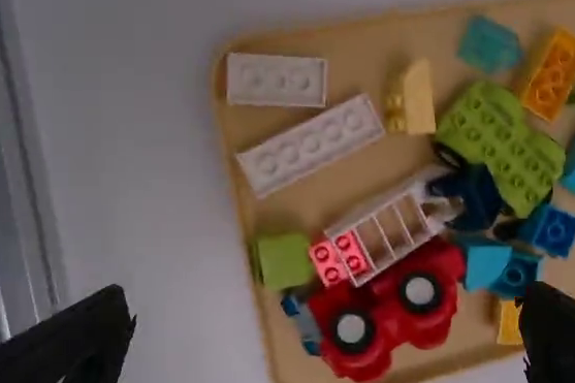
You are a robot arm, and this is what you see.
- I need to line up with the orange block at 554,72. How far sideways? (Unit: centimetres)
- Just about 16.9 cm right.
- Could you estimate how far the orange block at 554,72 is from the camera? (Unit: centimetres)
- It's roughly 29.5 cm from the lens.
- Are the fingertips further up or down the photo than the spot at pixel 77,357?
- The fingertips are further up in the photo.
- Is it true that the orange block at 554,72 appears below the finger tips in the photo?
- No.
